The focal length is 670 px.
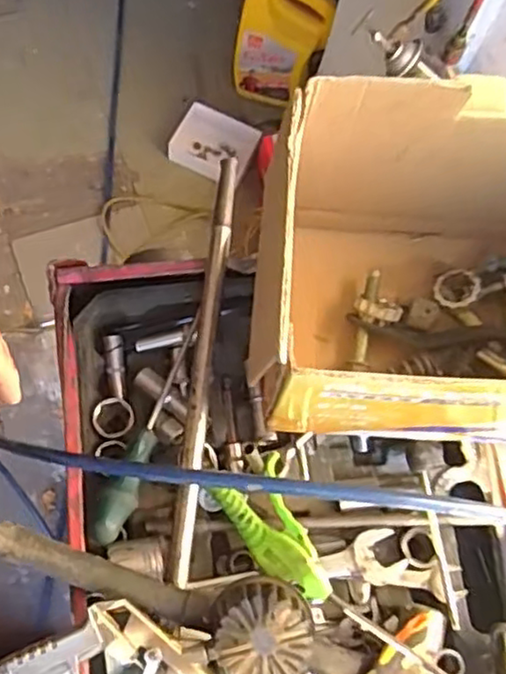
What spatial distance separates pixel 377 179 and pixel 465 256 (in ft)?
0.42

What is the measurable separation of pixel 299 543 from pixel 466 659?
0.17 m

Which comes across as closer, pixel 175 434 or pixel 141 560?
pixel 141 560

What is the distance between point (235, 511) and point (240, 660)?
0.392 ft

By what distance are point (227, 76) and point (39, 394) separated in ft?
2.86

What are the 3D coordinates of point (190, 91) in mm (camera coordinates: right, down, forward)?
(-160, -575, 1628)

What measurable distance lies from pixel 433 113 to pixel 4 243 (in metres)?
1.18

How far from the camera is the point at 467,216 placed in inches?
23.08

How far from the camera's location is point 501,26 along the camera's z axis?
3.072 feet

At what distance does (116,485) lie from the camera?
20.40 inches

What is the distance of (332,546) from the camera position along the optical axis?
54.9 cm

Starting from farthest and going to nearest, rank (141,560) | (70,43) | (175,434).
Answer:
(70,43), (175,434), (141,560)

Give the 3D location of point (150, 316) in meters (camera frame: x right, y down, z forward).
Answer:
(-0.098, -0.017, 0.617)

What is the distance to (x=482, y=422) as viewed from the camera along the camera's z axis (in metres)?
0.50

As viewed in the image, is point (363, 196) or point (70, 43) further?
point (70, 43)

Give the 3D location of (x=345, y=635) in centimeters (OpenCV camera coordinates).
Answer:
(7.2, 24.6, 53.8)

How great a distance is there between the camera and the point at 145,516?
0.55m

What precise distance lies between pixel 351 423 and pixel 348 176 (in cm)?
19.0

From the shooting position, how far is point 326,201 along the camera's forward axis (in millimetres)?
564

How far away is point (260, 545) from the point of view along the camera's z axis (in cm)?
52.4

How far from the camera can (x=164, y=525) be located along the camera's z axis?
54.7 centimetres

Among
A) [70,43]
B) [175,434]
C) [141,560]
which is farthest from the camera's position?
[70,43]
